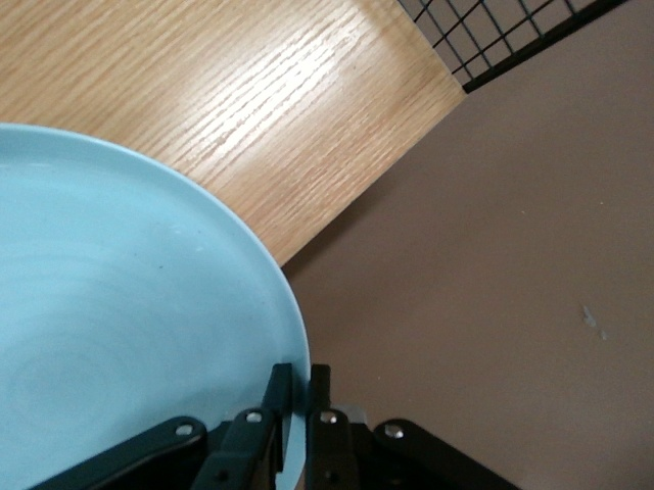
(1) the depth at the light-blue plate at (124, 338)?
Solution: 6.1 inches
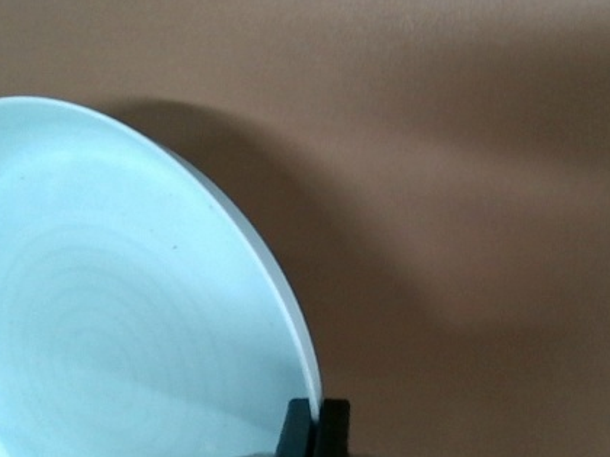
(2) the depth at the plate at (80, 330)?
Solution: 8.2 inches
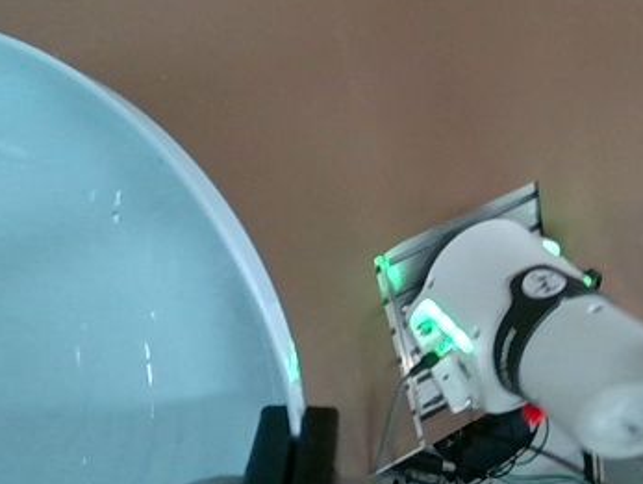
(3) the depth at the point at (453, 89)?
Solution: 25.7 inches
